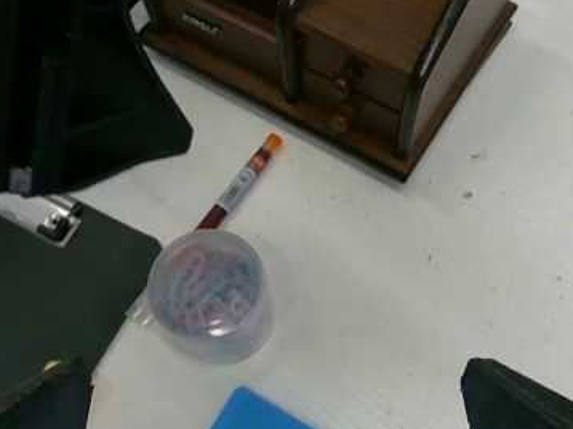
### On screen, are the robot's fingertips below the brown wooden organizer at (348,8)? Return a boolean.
True

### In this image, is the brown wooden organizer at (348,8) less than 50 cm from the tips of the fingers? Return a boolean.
True

